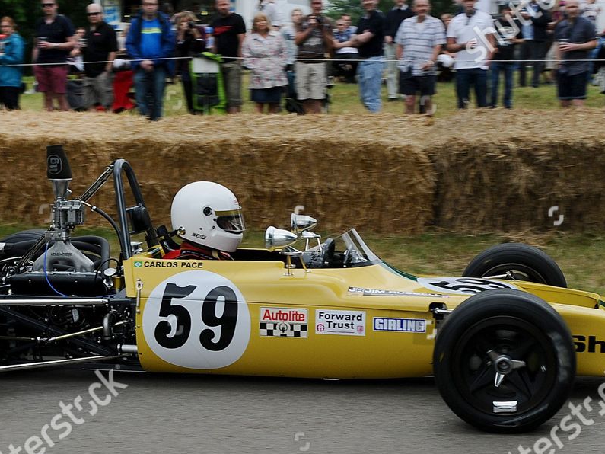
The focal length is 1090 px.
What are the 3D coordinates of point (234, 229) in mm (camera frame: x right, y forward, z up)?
(-394, 6250, -15)

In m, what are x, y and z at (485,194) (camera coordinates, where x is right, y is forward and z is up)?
(1.69, 9.99, 0.30)

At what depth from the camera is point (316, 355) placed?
5711 millimetres

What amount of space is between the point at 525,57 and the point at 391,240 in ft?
22.1

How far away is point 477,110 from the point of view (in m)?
10.8

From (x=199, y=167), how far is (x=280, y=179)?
0.81 metres

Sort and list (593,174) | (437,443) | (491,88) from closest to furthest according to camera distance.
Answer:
(437,443)
(593,174)
(491,88)

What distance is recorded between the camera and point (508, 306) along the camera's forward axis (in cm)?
507

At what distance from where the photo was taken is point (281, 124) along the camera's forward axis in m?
10.6

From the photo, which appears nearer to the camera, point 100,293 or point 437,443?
point 437,443

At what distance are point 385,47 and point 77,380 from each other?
919 cm

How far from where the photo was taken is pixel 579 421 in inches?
209

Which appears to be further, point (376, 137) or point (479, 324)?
point (376, 137)

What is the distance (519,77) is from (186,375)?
33.3 ft

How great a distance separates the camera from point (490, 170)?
9918 millimetres

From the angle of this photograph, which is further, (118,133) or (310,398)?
(118,133)

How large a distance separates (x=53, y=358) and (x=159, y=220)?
14.7ft

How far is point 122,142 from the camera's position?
10575mm

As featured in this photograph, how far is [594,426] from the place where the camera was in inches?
207

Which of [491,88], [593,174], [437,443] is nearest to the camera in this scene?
[437,443]

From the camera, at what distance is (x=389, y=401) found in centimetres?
573

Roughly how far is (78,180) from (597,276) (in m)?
5.04

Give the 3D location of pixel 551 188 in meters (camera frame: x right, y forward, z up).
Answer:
(2.27, 9.90, 0.35)
